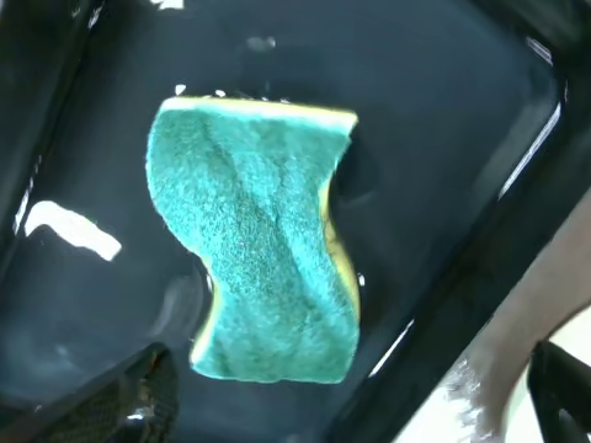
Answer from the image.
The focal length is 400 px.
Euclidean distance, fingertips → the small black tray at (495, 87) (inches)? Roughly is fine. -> 5 in away.
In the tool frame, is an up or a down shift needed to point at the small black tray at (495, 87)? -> Go up.
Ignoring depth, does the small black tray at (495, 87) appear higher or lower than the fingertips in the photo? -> In the photo, the small black tray at (495, 87) appears higher than the fingertips.
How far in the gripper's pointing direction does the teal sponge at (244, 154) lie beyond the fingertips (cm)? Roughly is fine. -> 6 cm in the pointing direction.
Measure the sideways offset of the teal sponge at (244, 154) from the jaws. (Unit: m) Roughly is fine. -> About 0.04 m to the left, I think.
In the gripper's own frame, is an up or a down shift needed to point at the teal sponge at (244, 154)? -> Shift up.
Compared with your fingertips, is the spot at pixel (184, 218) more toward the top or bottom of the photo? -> The spot at pixel (184, 218) is nearer the top of the photo than the fingertips.
